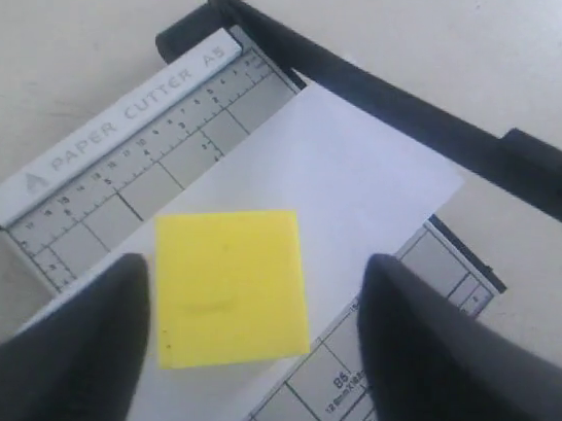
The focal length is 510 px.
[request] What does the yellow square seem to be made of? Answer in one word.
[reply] paper
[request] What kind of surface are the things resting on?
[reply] a plain, pale tabletop
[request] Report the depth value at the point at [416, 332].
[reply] ~9.5 cm
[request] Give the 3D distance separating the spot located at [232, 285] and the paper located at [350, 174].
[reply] ~11.2 cm
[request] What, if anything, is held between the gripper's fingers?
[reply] nothing, the fingers are open
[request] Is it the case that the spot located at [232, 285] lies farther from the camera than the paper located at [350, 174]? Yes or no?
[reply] no
